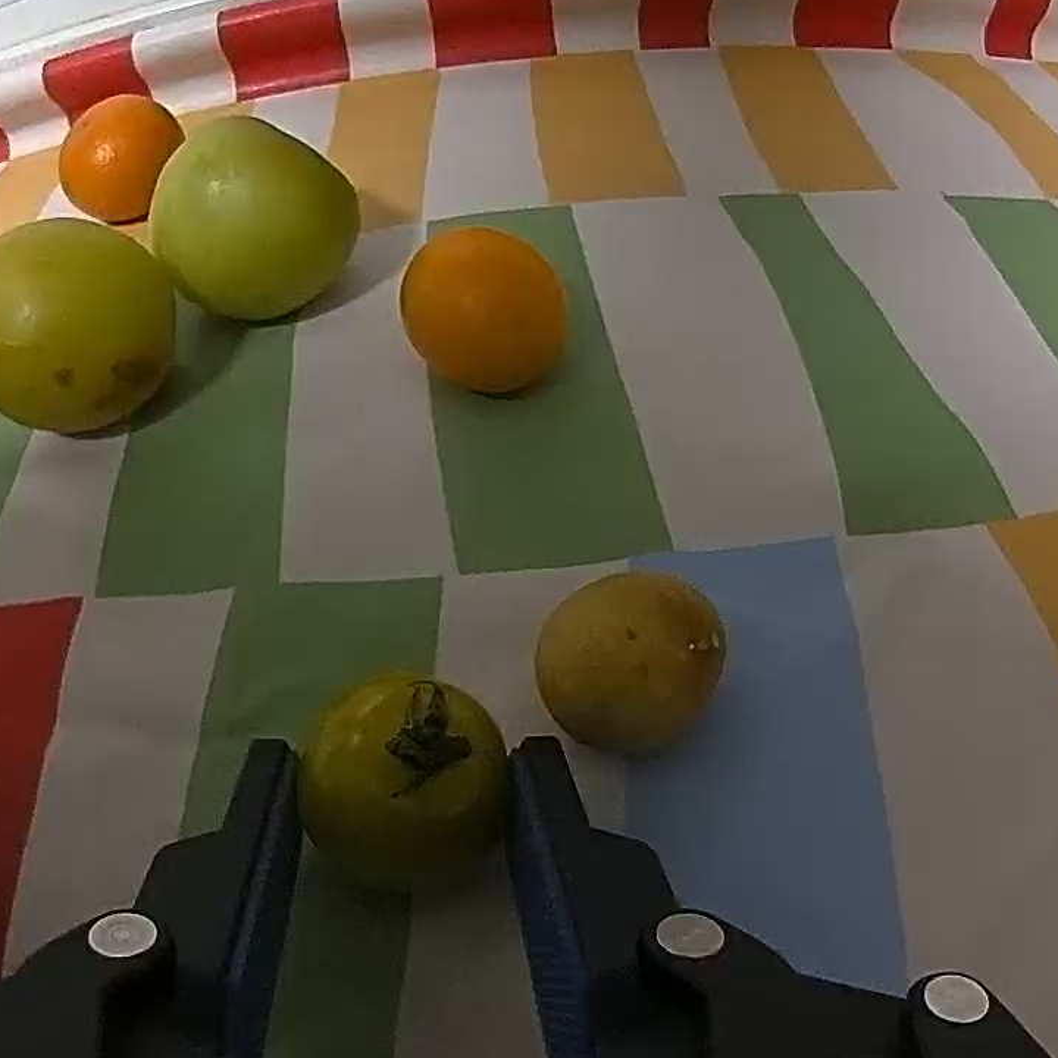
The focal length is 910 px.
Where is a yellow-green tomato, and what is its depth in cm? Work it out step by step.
Location: (406, 778)
Opposite edges: (301, 783), (506, 783)
Size in the image = 506 − 301 = 205 px
Physical size ≈ 2.6 cm
Depth = focal length × physical size ÷ size in the image = 910 × 2.6 ÷ 205 = 11.5 cm
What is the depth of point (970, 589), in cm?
13.6
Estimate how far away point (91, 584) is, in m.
0.171
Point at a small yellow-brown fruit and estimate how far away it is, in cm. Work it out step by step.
Location: (629, 660)
Opposite edges: (585, 744), (670, 574)
Size in the image = √((670 − 585)² + (744 − 574)²) = 190 px
Physical size ≈ 2.7 cm
Depth = focal length × physical size ÷ size in the image = 910 × 2.7 ÷ 190 = 12.9 cm
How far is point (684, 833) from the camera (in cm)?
12.1
